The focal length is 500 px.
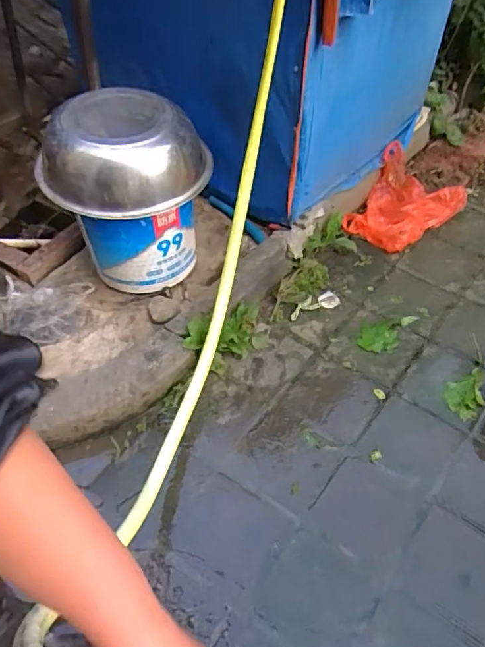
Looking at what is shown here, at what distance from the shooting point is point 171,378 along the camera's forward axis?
1055 millimetres

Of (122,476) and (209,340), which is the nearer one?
(122,476)

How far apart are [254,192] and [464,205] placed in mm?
663

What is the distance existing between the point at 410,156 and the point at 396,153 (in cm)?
13.5

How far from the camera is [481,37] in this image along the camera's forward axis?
1768 millimetres

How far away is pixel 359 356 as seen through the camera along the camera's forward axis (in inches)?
44.99

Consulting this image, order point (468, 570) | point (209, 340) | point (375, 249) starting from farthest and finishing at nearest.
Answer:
1. point (375, 249)
2. point (209, 340)
3. point (468, 570)

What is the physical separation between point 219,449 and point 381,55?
106.4 centimetres

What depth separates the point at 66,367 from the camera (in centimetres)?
109.0

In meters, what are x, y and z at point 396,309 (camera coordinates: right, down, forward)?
(0.384, -0.032, 1.234)

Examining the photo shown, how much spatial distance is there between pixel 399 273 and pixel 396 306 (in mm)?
124

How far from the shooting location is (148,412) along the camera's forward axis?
1.04 meters

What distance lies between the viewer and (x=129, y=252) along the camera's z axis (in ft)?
3.57

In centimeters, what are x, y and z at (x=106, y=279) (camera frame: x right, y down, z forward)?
(-31.2, -9.8, 119.0)

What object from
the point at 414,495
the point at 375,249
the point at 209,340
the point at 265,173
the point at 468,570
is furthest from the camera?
the point at 375,249

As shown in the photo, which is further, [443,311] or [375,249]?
[375,249]

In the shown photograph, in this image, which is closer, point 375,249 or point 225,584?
point 225,584

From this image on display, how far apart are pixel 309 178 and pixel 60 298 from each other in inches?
25.88

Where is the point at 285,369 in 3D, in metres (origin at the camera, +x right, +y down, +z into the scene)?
(0.097, 0.106, 1.131)

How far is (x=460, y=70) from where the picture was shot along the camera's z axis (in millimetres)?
1806

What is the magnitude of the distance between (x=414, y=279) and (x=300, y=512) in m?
0.70

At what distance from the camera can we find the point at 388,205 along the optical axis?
1.50 metres

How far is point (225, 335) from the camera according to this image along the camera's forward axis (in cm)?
110.9
